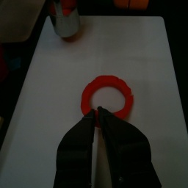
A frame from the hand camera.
Q: What distance separates pixel (102, 142) from the camera (cm)?
A: 14.6
Q: Say the depth of pixel (141, 117). Measure in cm.
A: 15.7
Q: Determine the distance from pixel (110, 64) to pixel (185, 73). Measure in cm.
A: 11.9
Q: Depth of pixel (114, 56) from the viewer (cm)?
A: 20.1
Q: Depth to pixel (86, 125), please. Measure in cm.
A: 9.9
Q: Give the range difference of pixel (110, 64) relative to pixel (92, 103). Measure in cm.
A: 2.7
Q: What depth does the camera see pixel (185, 73) at (cm)?
A: 18.1
